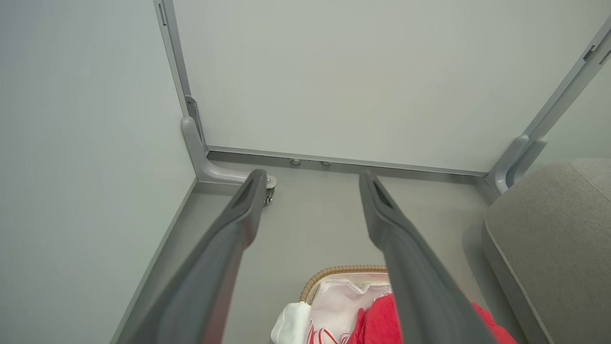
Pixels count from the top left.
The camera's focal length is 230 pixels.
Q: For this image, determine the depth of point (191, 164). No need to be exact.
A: About 57 centimetres
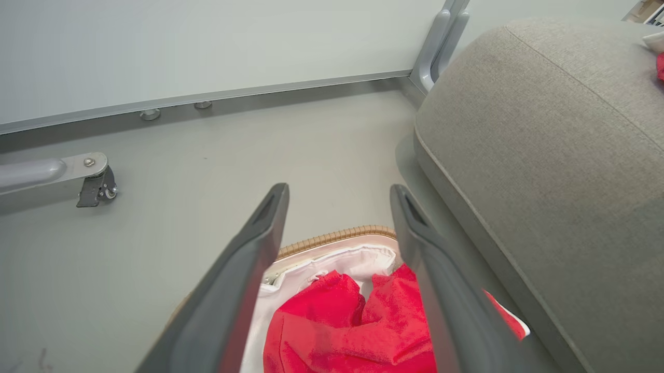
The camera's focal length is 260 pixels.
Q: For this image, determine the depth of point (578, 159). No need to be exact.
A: About 27 centimetres
